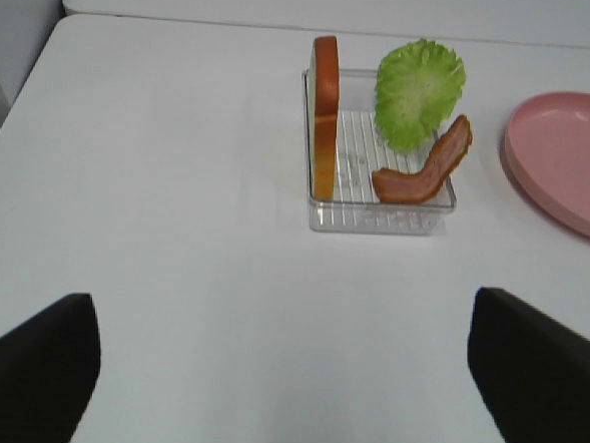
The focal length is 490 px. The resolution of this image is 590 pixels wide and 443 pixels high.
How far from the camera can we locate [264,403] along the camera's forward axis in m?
0.379

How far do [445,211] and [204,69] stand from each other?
1.121 ft

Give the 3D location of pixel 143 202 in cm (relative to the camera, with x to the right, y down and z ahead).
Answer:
(-14.7, -1.8, 47.6)

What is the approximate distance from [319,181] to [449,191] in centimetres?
11.9

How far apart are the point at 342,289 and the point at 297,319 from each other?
0.050m

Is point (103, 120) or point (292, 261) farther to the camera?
point (103, 120)

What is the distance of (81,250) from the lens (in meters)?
0.440

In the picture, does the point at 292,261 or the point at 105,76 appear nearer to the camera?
the point at 292,261

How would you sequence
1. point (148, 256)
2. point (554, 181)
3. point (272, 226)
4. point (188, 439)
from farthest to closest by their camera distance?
point (554, 181), point (272, 226), point (148, 256), point (188, 439)

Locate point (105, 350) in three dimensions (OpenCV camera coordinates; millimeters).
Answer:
(-148, 100, 391)

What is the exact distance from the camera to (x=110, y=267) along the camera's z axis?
433mm

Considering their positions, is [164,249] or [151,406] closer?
[151,406]

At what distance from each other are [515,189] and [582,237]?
0.250ft

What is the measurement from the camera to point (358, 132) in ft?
1.841

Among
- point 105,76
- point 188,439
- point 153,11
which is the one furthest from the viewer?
point 153,11

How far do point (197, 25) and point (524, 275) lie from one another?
0.499 meters

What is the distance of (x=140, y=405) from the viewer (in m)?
0.370

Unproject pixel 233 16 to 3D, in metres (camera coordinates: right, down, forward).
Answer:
(-0.084, -0.283, 0.671)

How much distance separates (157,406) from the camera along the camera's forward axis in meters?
0.371

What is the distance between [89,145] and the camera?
51.3 cm

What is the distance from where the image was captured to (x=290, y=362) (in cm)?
39.9

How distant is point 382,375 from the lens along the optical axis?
400 millimetres

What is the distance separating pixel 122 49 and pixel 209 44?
109 mm
